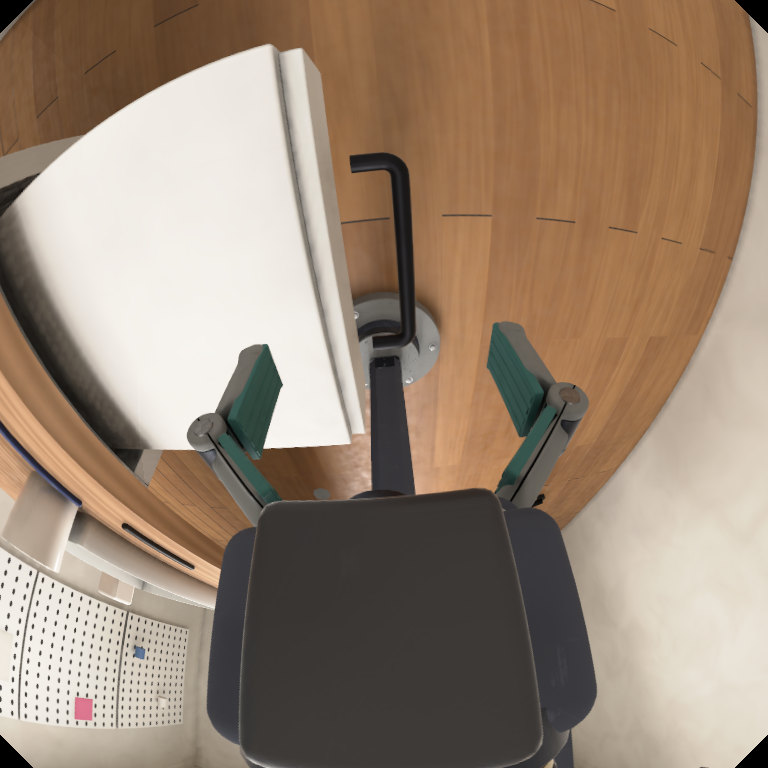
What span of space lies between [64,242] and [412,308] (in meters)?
0.314

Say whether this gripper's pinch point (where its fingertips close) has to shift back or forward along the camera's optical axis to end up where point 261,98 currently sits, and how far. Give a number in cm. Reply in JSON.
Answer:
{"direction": "back", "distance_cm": 2.4}

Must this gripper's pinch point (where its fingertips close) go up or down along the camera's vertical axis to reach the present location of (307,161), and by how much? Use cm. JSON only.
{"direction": "up", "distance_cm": 11.9}

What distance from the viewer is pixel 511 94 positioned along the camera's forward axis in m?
0.495

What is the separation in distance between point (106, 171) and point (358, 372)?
0.282 metres

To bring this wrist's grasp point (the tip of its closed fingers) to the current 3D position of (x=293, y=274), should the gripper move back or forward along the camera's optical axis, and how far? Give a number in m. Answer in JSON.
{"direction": "forward", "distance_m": 0.056}

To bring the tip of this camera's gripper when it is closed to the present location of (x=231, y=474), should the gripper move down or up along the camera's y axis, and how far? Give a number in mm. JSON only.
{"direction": "down", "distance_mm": 41}

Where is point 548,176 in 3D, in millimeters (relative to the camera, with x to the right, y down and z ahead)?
(451, -568, 644)

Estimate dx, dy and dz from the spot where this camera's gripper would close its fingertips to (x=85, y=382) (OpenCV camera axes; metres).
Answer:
(-0.338, 0.012, 0.106)

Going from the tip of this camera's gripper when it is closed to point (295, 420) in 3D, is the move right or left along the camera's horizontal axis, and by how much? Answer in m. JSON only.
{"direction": "left", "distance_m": 0.083}

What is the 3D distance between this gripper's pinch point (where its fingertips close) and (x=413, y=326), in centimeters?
14.5

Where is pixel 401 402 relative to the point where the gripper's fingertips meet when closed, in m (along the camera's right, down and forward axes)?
(0.045, 0.060, 0.653)

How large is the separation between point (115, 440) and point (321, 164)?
420 mm

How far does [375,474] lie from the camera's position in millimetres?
641

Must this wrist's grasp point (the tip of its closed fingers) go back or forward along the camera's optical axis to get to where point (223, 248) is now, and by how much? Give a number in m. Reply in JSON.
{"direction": "forward", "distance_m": 0.038}

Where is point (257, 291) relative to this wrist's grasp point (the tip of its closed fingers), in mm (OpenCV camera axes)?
(-86, -50, 62)

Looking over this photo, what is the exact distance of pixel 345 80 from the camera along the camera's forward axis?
1.586ft

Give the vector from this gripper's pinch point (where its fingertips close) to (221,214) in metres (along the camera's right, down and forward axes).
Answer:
(-0.101, -0.092, 0.022)

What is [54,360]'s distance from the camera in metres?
0.216

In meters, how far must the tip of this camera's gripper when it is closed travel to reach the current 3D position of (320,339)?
0.105
